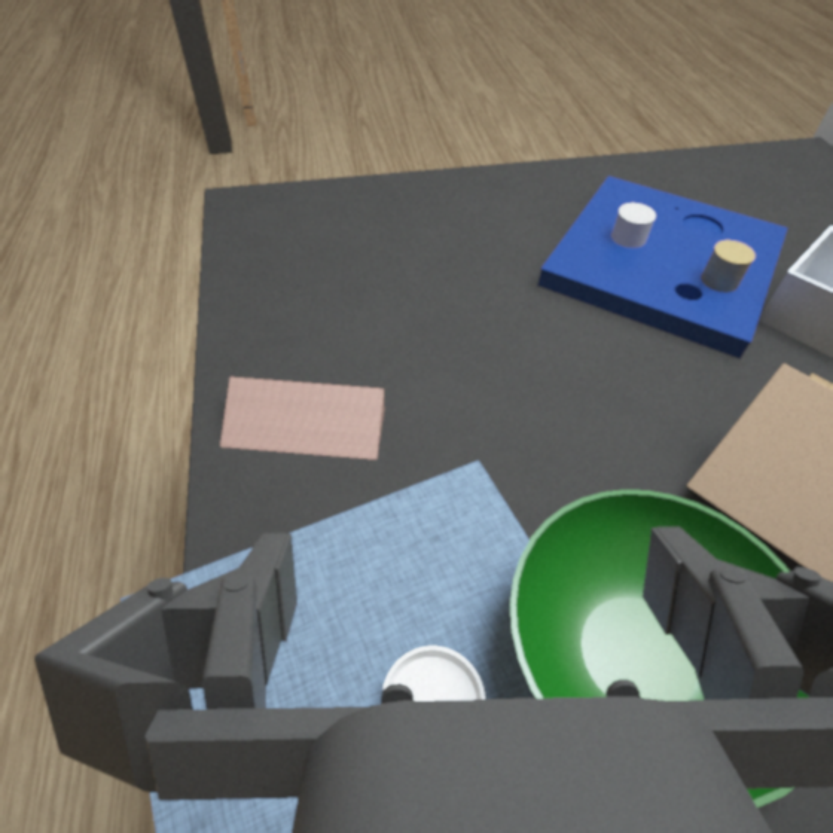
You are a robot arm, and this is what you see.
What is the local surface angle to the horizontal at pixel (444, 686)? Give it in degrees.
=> 0 deg
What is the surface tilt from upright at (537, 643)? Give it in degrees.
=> 43 deg
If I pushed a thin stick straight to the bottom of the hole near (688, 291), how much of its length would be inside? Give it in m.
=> 0.017 m
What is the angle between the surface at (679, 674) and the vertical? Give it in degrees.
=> 90 deg
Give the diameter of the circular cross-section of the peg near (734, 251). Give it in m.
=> 0.036 m
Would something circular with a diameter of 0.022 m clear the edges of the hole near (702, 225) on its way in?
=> Yes
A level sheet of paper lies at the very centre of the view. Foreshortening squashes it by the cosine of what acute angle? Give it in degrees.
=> 39 deg
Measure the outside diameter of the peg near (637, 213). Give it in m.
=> 0.037 m
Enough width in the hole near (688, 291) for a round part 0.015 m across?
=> Yes
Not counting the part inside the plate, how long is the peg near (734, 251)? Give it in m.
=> 0.035 m
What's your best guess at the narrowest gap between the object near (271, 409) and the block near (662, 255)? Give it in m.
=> 0.230 m
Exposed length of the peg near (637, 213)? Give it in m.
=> 0.030 m
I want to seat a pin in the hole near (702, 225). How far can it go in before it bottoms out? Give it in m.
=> 0.005 m
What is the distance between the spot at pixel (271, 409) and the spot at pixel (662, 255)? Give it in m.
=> 0.431 m
